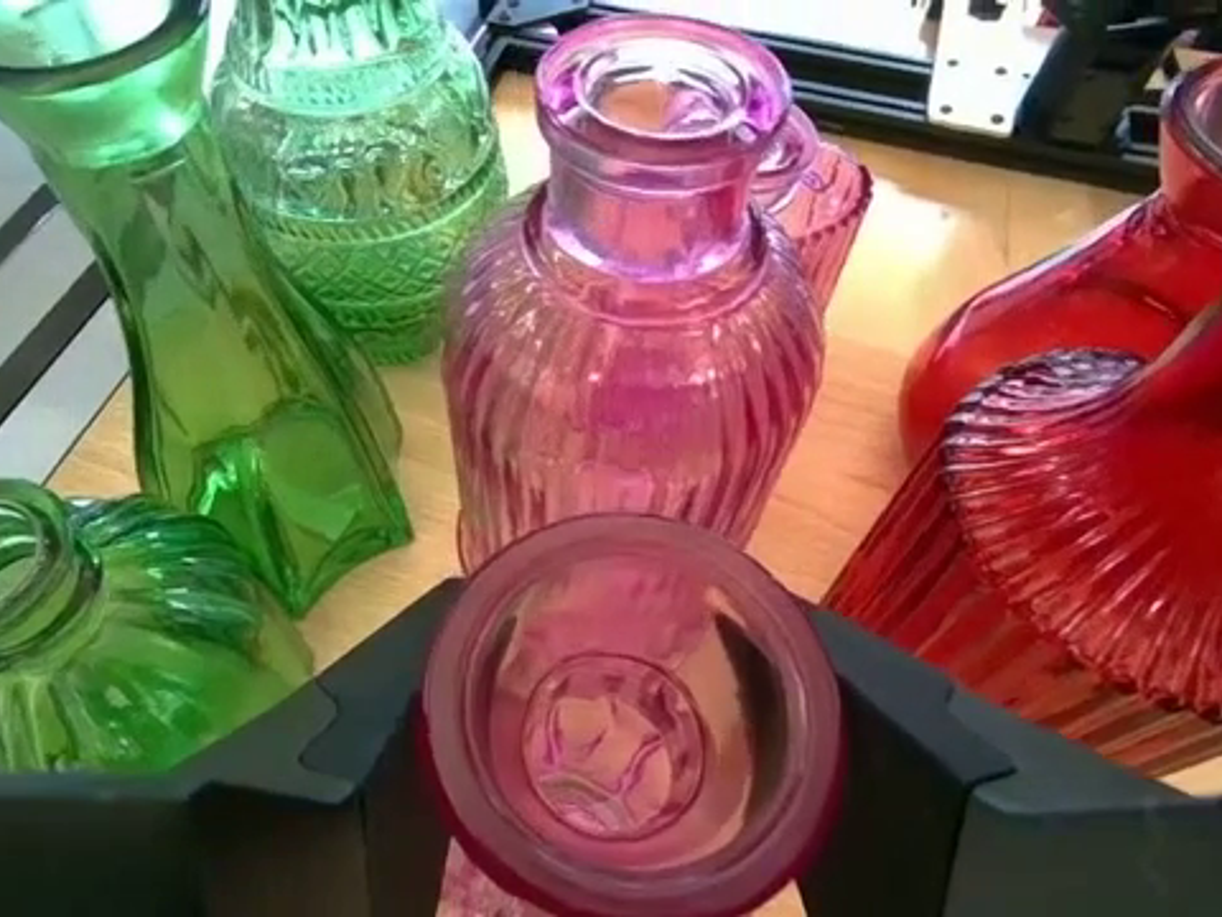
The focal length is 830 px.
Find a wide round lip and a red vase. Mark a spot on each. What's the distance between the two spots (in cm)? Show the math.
Wide round lip: at (790, 824), depth ~ 6.9 cm
Red vase: at (1090, 561), depth ~ 10.1 cm
Offset in the image plane ~ 5.1 cm
Depth offset = 10.1 - 6.9 = 3.2 cm
Total distance = sqrt(offset in the image plane**2 + depth offset**2) = sqrt(5.1**2 + 3.2**2) = 6.0 cm
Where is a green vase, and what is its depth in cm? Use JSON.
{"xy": [100, 640], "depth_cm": 13.0}
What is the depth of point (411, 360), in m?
0.23
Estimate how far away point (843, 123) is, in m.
0.53
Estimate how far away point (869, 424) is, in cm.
22.2
